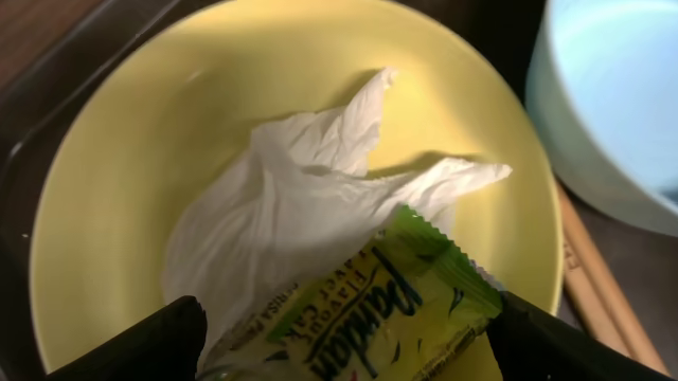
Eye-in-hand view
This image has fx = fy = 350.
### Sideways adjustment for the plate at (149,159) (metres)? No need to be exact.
left by 0.08 m

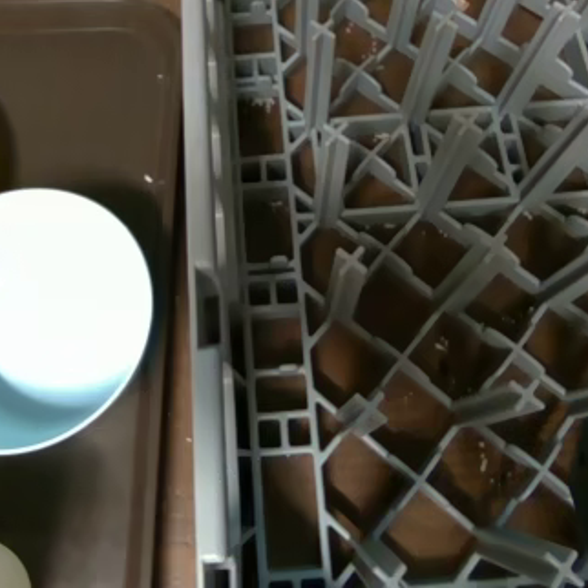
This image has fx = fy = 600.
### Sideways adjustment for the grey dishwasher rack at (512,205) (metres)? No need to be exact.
right by 0.13 m

